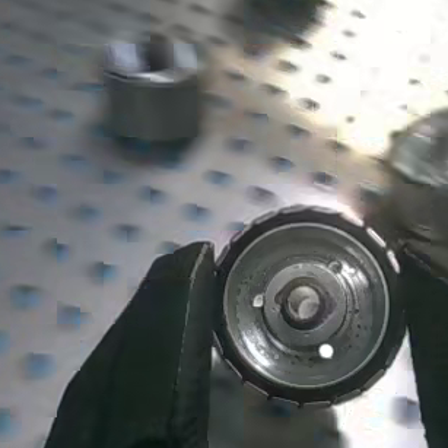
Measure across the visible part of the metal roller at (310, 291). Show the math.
Real span ≈ 3.7 cm
Opposite edges: (310, 209), (310, 403)
Span in pixels = 403 − 209 = 194 px
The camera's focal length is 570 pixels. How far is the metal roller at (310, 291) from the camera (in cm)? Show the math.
Distance from the camera = focal length × real span ÷ span in pixels = 570 × 3.7 ÷ 194 = 10.9 cm
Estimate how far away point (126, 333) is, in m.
0.07
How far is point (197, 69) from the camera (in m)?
0.19
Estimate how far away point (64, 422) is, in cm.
6.5
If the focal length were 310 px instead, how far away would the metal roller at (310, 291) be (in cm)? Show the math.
Distance from the camera = focal length × real span ÷ span in pixels = 310 × 3.7 ÷ 194 = 5.9 cm
